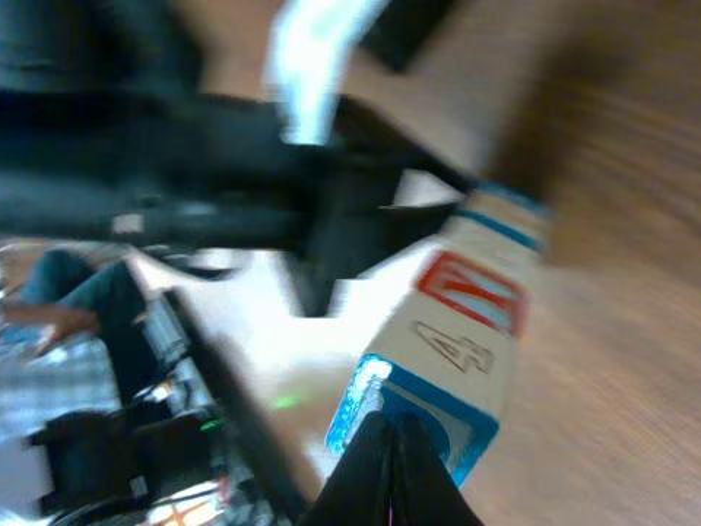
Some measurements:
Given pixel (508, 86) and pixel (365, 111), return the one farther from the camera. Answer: Pixel (508, 86).
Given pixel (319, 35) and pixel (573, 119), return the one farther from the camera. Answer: Pixel (573, 119).
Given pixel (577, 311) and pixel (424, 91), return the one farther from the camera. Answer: Pixel (424, 91).
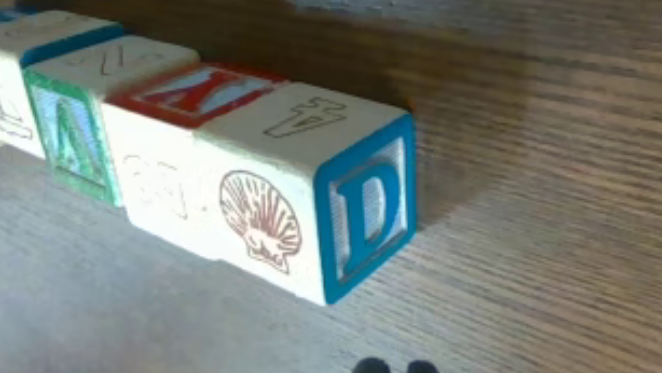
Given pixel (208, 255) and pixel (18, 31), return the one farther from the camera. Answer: Pixel (18, 31).
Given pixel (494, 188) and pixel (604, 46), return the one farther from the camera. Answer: Pixel (494, 188).
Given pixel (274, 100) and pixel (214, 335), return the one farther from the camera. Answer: Pixel (214, 335).
